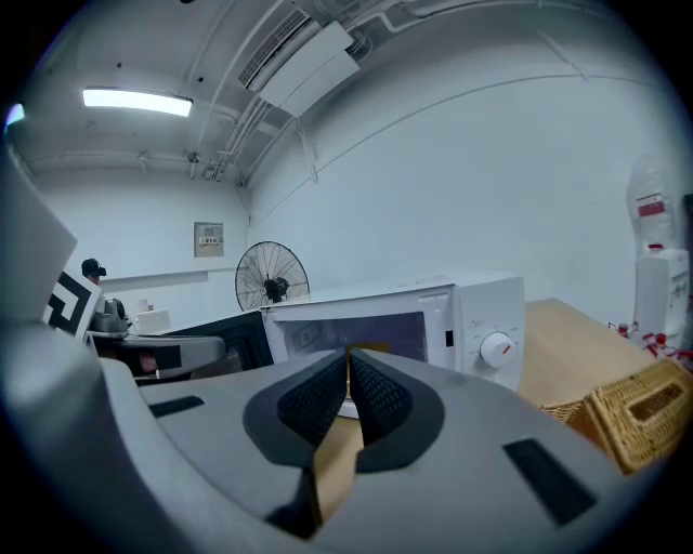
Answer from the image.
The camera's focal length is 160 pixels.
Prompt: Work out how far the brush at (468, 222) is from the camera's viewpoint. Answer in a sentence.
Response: I don't see the brush anywhere in the frame.

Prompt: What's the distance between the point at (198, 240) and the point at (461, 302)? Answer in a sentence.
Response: The point at (461, 302) lies at a distance from the point at (198, 240) of about 127 inches.

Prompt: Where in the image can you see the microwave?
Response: (433, 319)

